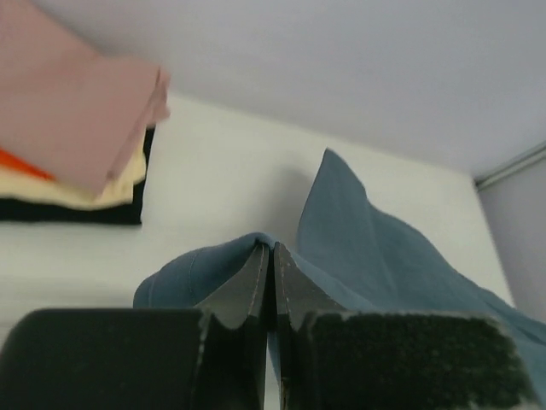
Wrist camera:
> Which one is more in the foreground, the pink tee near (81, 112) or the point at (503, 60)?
pink tee near (81, 112)
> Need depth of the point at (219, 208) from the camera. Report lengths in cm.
54.6
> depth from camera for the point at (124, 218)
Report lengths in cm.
46.5
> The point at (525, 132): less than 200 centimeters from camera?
yes
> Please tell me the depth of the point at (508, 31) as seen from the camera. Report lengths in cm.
51.5
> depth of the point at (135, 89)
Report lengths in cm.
43.5
